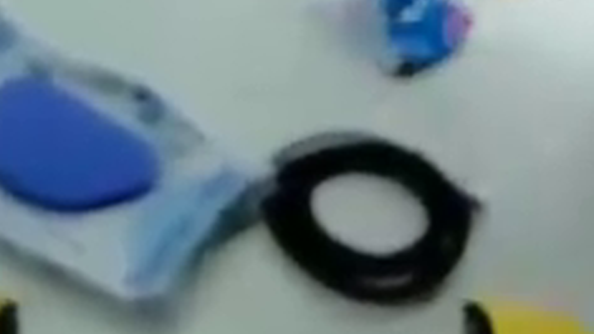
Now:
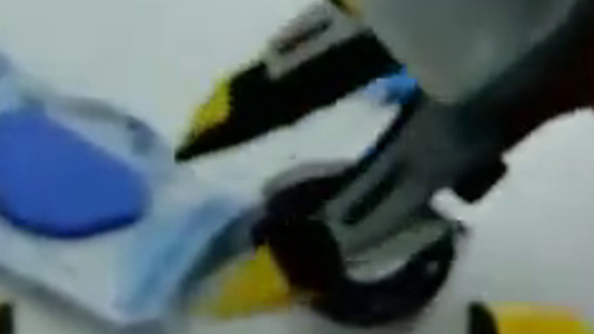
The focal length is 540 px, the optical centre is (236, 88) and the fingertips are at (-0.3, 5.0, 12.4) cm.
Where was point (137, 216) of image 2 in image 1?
[146, 187]
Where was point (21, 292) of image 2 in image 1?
[26, 268]
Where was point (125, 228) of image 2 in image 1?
[133, 201]
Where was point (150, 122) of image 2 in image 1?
[158, 91]
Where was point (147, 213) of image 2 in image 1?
[157, 185]
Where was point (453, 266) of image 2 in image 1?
[469, 239]
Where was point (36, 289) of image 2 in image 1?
[42, 265]
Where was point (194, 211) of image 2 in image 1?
[204, 181]
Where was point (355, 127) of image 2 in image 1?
[367, 95]
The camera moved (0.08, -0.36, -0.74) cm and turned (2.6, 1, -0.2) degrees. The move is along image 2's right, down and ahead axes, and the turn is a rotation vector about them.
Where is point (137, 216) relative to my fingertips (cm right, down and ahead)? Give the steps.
In image 1: (146, 187)
Lens distortion: small
Corrected for the turn = (146, 187) rotated by (-2.6, -1, 0.2) degrees = (135, 213)
Shift in y = 213 − 216 = -3 px, too small to triangulate
Depth ≈ 25.7 cm
Right of the camera ≈ -4.8 cm
Down from the camera ≈ 6.3 cm
From the fingertips = (right, down, depth) − fingertips = (-4.8, 6.3, 25.7) − (-0.3, 5.0, 12.4) = (-4.5, 1.3, 13.3) cm
Between the fingers? no
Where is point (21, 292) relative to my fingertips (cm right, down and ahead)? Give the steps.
In image 1: (26, 268)
Lens distortion: too large to triangulate
Depth ≈ 21.9 cm
Right of the camera ≈ -9.8 cm
Down from the camera ≈ 9.3 cm
From the fingertips = (right, down, depth) − fingertips = (-9.8, 9.3, 21.9) − (-0.3, 5.0, 12.4) = (-9.5, 4.3, 9.5) cm
Between the fingers? no
